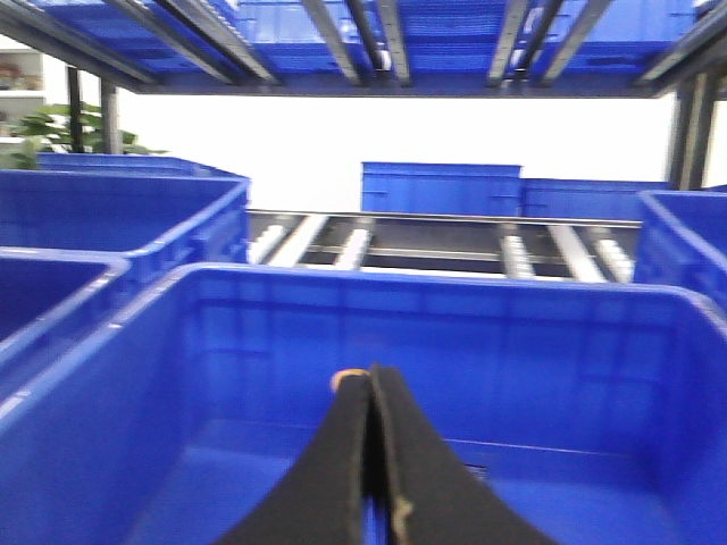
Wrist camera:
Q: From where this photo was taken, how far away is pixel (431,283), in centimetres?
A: I'd estimate 43.6cm.
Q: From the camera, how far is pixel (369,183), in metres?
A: Estimated at 1.224m.
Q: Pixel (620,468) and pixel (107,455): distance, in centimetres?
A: I get 38.7cm.
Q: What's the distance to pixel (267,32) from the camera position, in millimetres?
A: The camera is 1240mm from pixel (267,32).
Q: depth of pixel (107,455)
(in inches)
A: Pixel (107,455) sits about 14.2in away.
